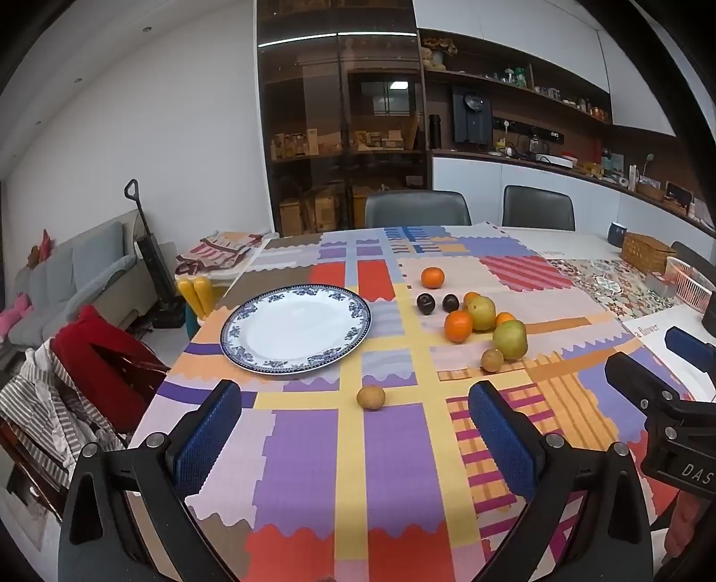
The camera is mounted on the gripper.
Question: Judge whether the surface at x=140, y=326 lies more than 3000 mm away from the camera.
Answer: No

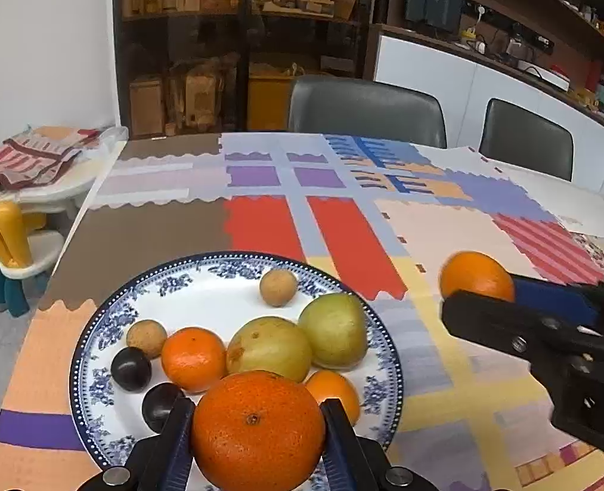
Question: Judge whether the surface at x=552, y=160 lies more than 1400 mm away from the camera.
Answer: No

